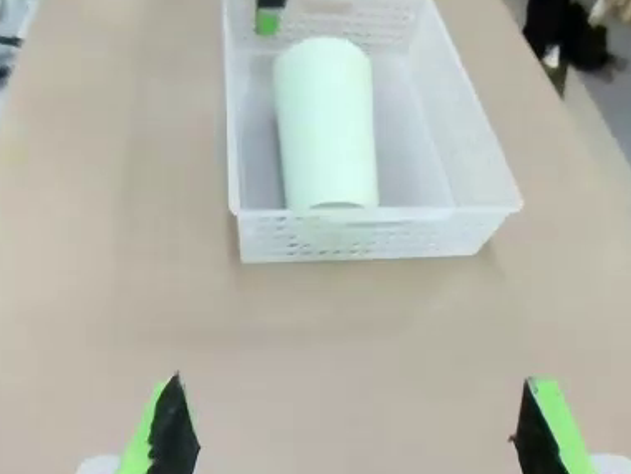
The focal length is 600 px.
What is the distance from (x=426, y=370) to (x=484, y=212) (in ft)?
0.393

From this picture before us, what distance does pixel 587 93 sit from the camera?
6.908 ft

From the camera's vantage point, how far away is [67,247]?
43.6cm

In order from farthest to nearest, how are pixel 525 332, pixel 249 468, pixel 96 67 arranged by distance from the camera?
pixel 96 67
pixel 525 332
pixel 249 468

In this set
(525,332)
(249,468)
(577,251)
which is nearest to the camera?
(249,468)

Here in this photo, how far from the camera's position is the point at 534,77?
64.6 centimetres

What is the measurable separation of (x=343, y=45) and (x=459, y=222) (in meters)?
0.170

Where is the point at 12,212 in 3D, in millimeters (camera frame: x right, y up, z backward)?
(-245, 17, -445)

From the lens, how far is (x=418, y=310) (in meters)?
0.445

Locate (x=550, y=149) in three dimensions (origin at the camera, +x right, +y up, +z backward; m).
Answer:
(0.238, 0.087, -0.574)

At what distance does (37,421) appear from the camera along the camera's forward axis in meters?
0.354

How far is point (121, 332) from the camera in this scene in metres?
0.402

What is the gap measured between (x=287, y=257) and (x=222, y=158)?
117 mm

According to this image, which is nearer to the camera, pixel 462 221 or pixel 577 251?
pixel 462 221

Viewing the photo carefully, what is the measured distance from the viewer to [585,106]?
2.050 meters

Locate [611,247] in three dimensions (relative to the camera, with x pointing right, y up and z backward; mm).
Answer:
(272, -12, -508)

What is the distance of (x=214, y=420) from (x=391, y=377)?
12.5 cm

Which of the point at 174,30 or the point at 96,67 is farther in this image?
the point at 174,30

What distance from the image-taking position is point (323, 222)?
0.410 meters

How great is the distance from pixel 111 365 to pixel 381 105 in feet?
1.156

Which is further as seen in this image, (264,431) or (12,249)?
(12,249)

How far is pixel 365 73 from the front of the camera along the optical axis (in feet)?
1.545

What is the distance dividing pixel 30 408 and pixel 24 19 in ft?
2.188
